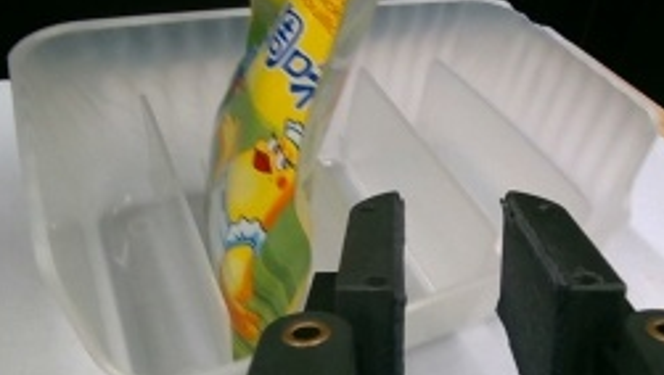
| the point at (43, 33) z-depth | 23.3 centimetres |
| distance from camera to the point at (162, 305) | 25.3 centimetres |
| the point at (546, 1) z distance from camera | 124.6 centimetres |
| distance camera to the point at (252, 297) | 18.5 centimetres |
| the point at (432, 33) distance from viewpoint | 30.7 centimetres |
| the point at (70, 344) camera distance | 23.6 centimetres |
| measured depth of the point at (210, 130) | 29.0 centimetres |
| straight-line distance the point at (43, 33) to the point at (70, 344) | 12.0 centimetres |
